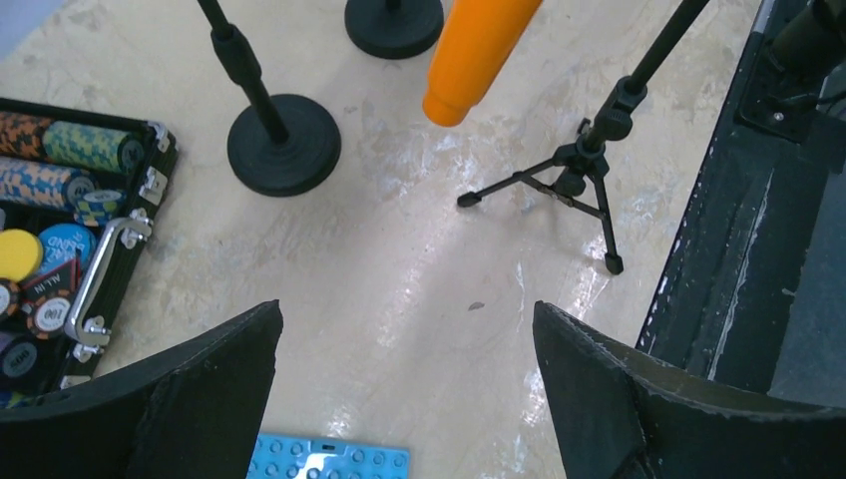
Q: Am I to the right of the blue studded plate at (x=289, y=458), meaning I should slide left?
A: yes
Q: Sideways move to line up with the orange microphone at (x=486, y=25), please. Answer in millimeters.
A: 31 millimeters right
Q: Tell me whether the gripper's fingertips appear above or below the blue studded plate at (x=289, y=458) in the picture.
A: above
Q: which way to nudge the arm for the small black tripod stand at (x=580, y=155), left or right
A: right
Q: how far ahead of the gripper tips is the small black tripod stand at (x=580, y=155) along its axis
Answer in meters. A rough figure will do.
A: 0.18 meters
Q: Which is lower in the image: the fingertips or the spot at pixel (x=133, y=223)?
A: the fingertips
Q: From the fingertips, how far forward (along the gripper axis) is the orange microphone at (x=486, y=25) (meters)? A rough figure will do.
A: 0.10 meters
